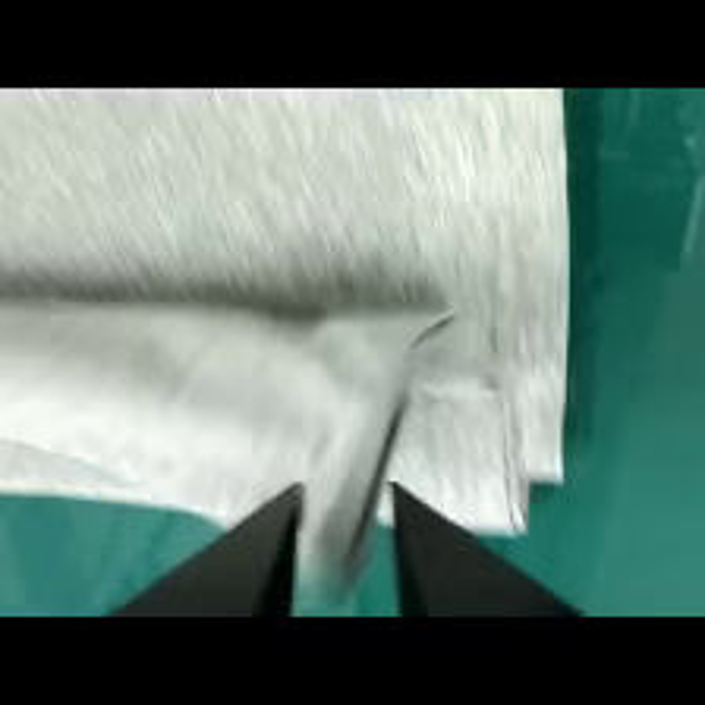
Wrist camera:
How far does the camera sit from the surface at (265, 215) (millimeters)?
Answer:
The depth of the surface at (265, 215) is 206 mm.
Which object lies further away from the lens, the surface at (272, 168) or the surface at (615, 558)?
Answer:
Out of the surface at (272, 168) and the surface at (615, 558), the one further from the camera is the surface at (615, 558).
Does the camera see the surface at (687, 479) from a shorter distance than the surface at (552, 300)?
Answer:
Nope.
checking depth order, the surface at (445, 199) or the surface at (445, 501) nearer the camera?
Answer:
Of the two, the surface at (445, 199) and the surface at (445, 501), the one nearest the camera is the surface at (445, 199).
